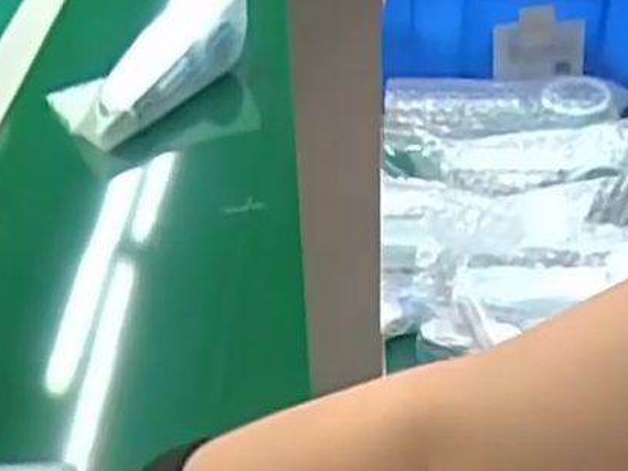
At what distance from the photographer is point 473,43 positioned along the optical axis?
878mm

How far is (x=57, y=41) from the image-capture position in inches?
53.27

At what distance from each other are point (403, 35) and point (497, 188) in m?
0.195

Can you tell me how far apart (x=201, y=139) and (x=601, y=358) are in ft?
2.336

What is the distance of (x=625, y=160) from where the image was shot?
0.737 meters

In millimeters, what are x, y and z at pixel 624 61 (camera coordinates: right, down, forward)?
(276, -155, 862)

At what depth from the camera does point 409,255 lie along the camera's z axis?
0.698m

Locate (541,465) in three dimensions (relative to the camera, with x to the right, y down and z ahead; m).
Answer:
(0.074, 0.074, 0.321)

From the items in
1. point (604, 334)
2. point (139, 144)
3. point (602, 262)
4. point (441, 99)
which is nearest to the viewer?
point (604, 334)

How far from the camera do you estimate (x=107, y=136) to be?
2.786 ft

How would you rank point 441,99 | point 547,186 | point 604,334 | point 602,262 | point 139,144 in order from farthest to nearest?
point 139,144
point 441,99
point 547,186
point 602,262
point 604,334

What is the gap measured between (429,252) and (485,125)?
19.4 centimetres

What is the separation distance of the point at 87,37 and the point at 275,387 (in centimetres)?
83.6

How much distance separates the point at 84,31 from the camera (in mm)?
1357

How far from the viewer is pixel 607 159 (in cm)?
73.4

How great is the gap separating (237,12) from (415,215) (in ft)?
1.027

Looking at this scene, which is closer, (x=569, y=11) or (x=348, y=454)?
(x=348, y=454)

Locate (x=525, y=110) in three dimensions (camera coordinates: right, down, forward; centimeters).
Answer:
(17.3, -10.2, 79.7)

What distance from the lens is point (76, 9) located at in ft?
4.400

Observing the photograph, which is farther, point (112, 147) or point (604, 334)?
point (112, 147)

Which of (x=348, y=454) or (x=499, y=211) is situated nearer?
(x=348, y=454)

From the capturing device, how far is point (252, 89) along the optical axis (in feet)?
3.207

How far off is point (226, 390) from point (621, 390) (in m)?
0.408
